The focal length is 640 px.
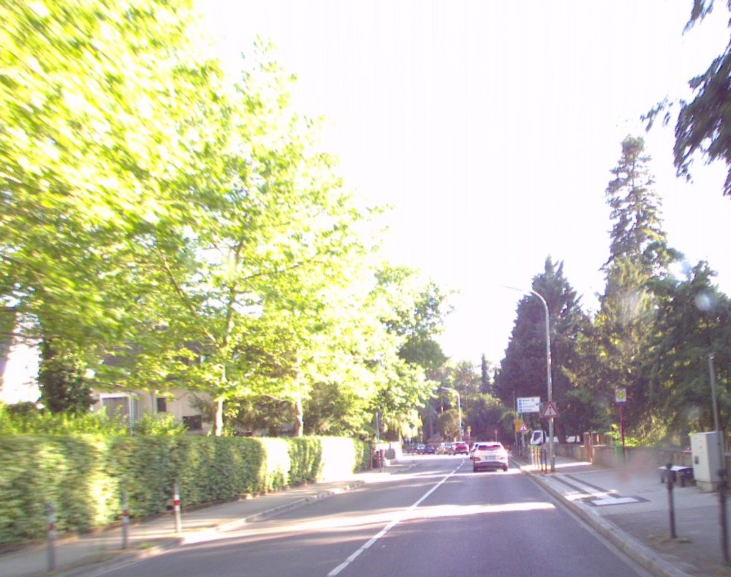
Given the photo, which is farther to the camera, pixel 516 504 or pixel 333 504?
pixel 333 504

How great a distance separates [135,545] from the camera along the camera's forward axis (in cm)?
1127

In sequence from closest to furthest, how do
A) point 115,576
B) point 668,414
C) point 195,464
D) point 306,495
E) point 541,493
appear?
1. point 115,576
2. point 195,464
3. point 541,493
4. point 306,495
5. point 668,414

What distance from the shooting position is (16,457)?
11.1 m

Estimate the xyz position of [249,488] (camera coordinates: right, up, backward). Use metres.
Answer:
(-3.63, -6.25, -20.34)

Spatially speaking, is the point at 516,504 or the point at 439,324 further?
the point at 439,324

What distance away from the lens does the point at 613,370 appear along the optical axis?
2626 cm

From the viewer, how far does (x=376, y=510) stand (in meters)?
15.2

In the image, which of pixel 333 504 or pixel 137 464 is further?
pixel 333 504

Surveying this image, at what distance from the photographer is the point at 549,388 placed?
53.7 m

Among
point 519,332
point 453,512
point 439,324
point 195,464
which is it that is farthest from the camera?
point 519,332

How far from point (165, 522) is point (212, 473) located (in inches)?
116

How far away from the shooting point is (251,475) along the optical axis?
20.3m

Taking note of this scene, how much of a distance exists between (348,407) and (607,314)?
16.9m

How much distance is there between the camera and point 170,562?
9.72 m

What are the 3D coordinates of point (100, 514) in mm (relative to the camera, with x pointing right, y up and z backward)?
(-5084, -4346, -12836)

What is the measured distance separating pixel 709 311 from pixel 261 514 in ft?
51.5

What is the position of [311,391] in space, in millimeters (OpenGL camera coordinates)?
(-2668, -5259, -33657)

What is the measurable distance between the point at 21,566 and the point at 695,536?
9.74 meters

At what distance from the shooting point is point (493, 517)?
12.4 meters

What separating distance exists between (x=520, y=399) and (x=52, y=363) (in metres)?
31.8

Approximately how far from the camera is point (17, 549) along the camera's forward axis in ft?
35.2

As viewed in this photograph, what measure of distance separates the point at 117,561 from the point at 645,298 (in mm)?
23976
